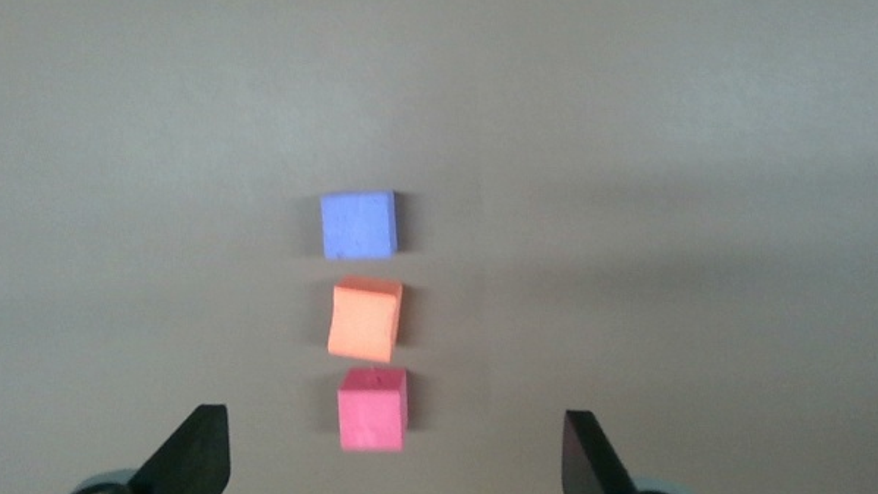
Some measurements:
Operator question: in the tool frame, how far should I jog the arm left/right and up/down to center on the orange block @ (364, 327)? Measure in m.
left 0.055 meters; down 0.065 meters
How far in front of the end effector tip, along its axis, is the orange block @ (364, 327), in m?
0.369 meters
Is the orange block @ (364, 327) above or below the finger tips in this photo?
above
